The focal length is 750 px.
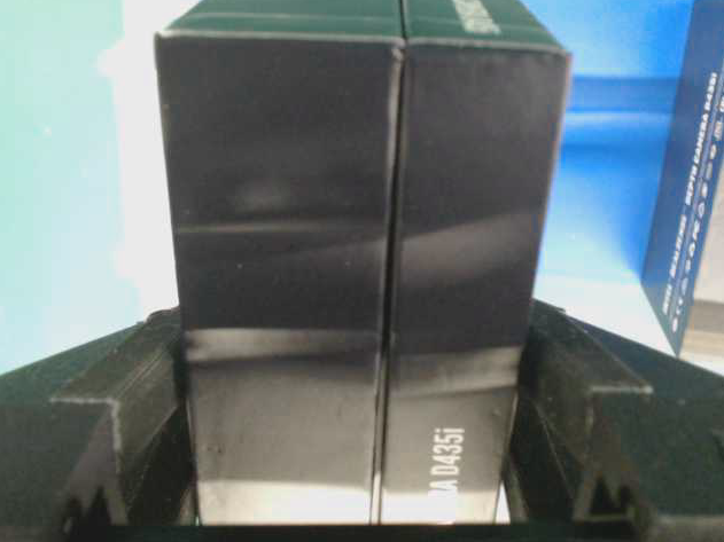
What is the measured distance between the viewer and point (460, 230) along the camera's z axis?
0.317 feet

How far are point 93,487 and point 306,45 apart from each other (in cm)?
5.8

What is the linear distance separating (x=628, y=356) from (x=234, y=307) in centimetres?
5.6

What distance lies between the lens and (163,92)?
8.6 centimetres

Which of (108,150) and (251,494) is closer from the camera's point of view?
(251,494)

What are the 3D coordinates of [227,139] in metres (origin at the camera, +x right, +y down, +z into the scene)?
(-0.016, -0.016, 0.089)

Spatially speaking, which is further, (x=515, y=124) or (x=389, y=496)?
(x=389, y=496)

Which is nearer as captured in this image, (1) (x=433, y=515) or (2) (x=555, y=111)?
(2) (x=555, y=111)

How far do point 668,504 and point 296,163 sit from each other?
5.6 centimetres

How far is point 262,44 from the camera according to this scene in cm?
8.5

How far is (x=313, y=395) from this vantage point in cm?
11.1

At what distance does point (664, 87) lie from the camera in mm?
355

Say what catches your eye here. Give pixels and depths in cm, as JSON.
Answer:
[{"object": "box", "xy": [365, 258], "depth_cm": 9.9}]

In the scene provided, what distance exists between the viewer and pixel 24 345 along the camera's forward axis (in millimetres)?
513

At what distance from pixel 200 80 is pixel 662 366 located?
7.1cm

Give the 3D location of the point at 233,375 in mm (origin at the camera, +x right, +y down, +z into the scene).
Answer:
(-19, 15, 109)

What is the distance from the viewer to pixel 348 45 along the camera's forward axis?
85mm

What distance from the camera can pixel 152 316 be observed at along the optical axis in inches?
5.11
